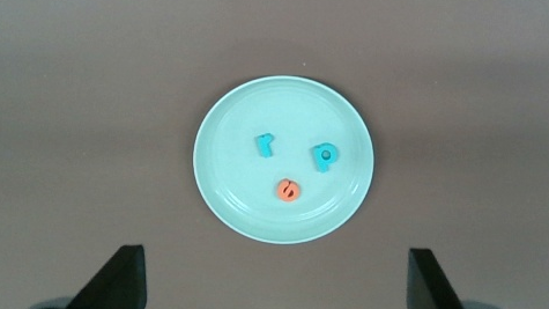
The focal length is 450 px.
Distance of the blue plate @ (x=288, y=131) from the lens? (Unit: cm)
50.4 cm.
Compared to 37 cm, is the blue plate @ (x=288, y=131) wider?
Nope.
